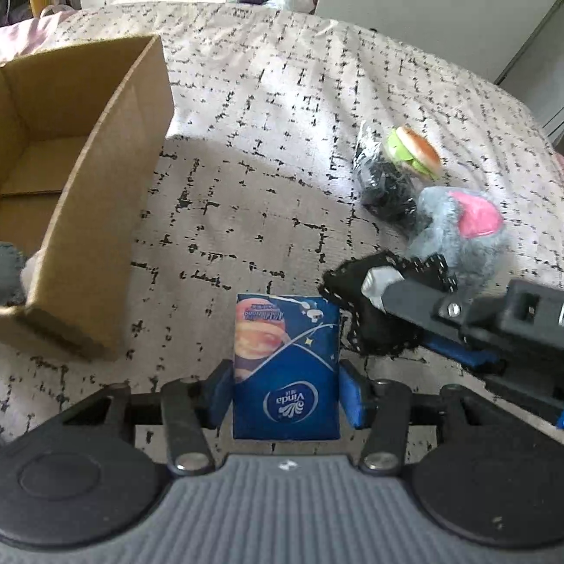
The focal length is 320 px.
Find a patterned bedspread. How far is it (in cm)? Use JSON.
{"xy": [251, 204], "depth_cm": 22.4}
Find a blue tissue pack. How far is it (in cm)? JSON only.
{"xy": [287, 337], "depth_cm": 13.2}
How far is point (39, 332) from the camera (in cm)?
9.3
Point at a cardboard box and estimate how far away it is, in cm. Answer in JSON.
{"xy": [51, 155], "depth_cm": 20.4}
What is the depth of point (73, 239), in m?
0.11
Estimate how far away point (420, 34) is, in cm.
98.4
